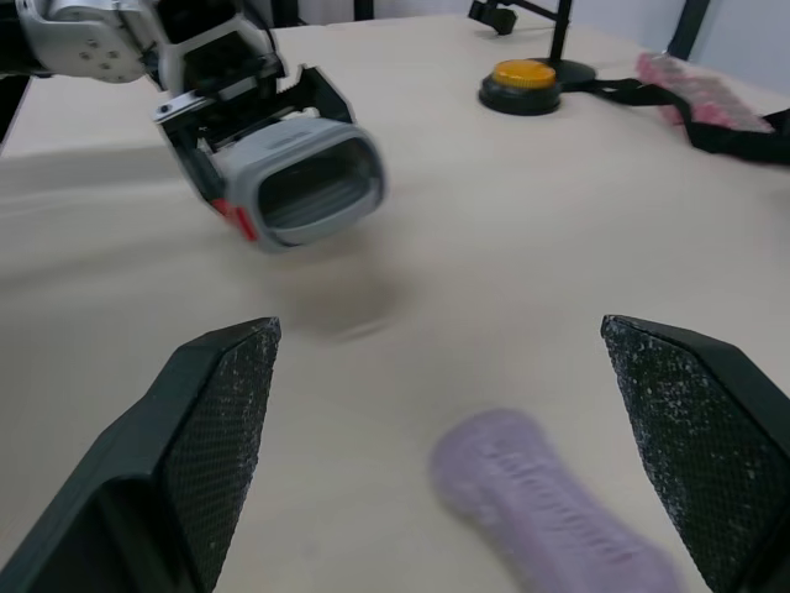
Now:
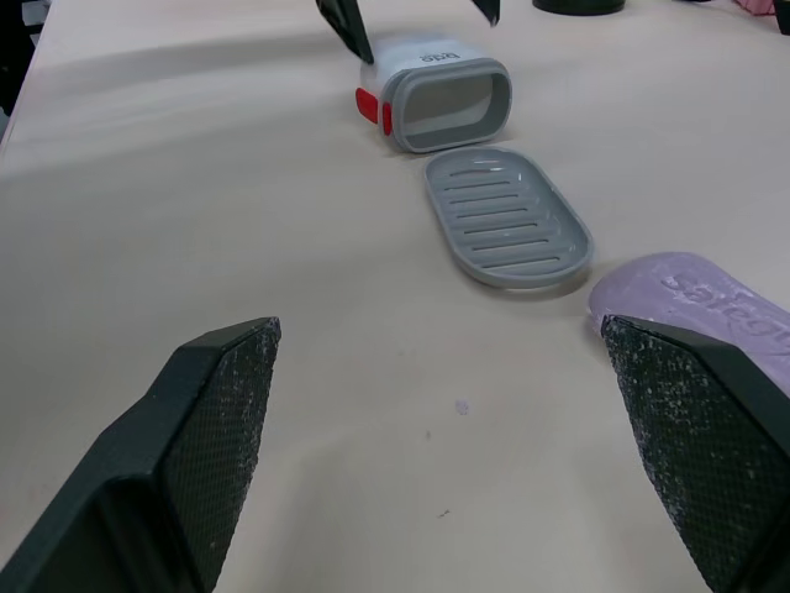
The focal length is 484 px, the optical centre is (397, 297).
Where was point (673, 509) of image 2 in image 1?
on the gripper
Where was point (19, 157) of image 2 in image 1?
out of view
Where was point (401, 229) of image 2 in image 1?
hidden
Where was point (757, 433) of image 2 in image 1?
on the gripper
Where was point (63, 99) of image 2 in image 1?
[24, 174]
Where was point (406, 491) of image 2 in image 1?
out of view
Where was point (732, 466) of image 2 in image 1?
on the gripper
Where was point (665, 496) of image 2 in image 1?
on the gripper
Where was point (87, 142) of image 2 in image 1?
[34, 224]
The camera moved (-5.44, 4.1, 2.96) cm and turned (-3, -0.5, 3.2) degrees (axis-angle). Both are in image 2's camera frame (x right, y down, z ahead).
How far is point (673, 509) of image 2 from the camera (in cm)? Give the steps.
Match in image 1: it moves with the camera, so can't triangulate
Estimated depth ≈ 7.9 cm
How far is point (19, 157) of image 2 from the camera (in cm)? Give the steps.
Match in image 1: out of view, so can't triangulate
Estimated depth ≈ 27.4 cm
